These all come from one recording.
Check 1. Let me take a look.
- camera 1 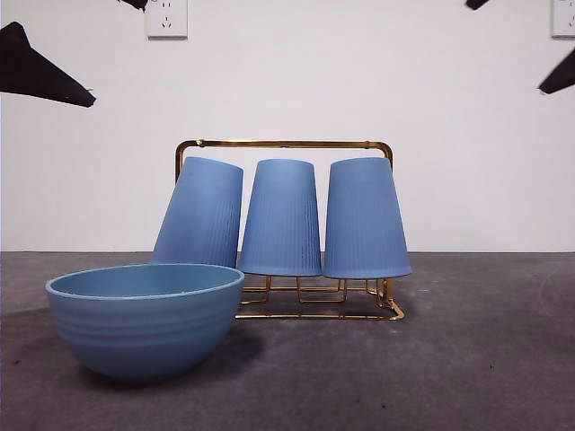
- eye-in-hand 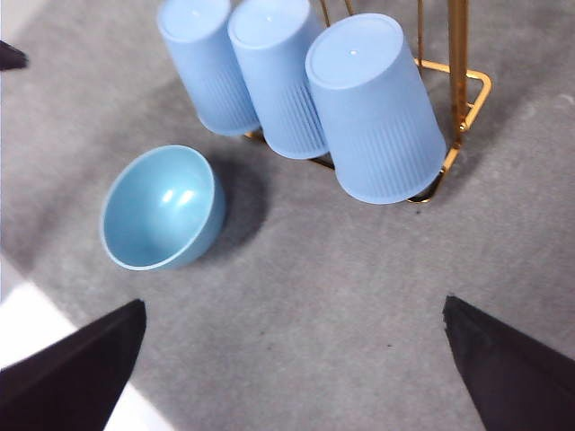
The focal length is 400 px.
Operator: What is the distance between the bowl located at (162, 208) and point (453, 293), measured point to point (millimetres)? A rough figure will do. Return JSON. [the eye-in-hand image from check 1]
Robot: {"value_mm": 281}
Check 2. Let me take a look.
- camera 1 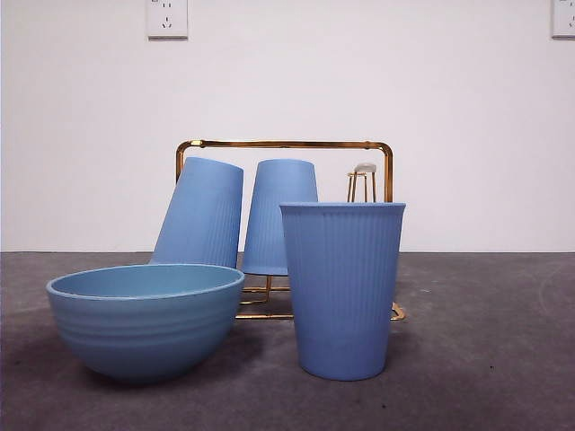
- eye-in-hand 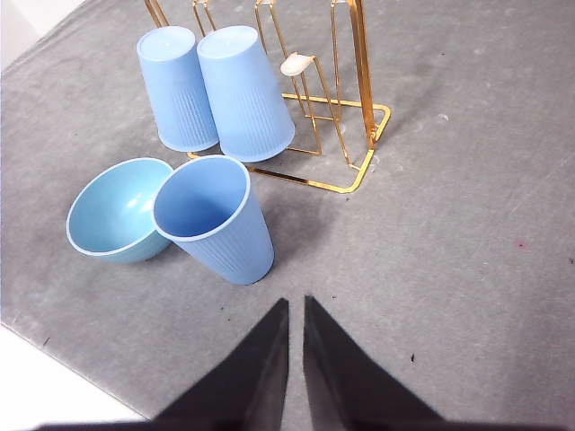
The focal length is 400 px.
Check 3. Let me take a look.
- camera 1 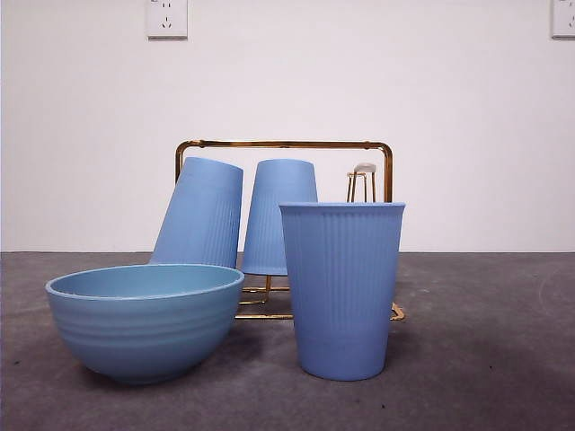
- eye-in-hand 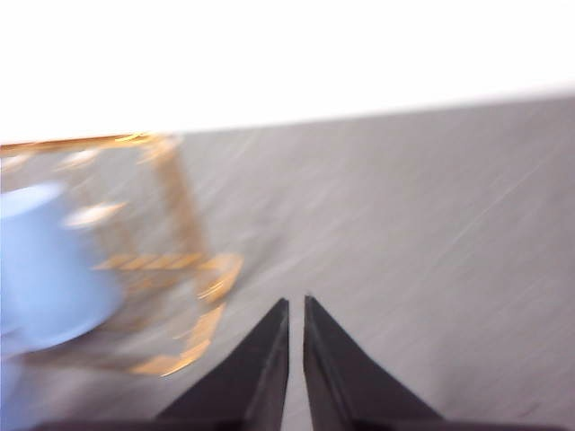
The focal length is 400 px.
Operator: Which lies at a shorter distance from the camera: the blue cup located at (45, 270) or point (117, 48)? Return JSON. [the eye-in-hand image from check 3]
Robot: {"value": "blue cup located at (45, 270)"}
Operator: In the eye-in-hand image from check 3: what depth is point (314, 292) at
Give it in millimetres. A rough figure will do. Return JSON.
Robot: {"value_mm": 373}
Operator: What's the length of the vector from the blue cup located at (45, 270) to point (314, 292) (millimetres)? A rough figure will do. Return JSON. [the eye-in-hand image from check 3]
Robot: {"value_mm": 217}
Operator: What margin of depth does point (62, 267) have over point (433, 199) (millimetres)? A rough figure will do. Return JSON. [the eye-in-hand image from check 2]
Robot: {"value_mm": 70}
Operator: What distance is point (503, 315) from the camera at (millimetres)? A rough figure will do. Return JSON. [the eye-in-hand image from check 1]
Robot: {"value_mm": 279}
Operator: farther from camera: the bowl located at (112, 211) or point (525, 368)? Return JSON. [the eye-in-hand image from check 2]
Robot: {"value": "bowl located at (112, 211)"}
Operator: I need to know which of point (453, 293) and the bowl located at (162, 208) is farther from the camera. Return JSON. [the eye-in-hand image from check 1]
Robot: {"value": "bowl located at (162, 208)"}
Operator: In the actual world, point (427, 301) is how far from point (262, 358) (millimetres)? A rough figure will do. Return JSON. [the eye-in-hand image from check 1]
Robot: {"value_mm": 140}
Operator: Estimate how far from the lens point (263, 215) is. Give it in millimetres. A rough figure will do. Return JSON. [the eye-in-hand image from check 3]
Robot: {"value_mm": 492}
